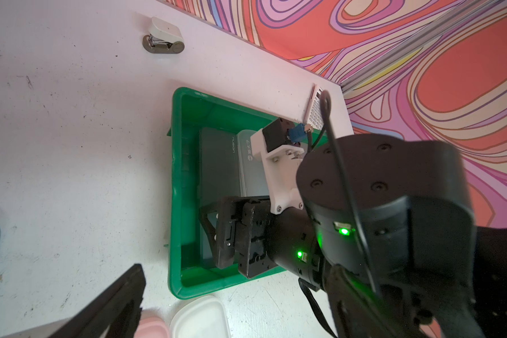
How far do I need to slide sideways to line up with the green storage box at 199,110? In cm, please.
left: 5.6 centimetres
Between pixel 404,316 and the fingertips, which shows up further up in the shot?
the fingertips
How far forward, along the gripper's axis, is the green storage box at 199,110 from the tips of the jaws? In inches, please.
9.6 inches
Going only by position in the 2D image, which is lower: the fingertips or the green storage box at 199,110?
the fingertips
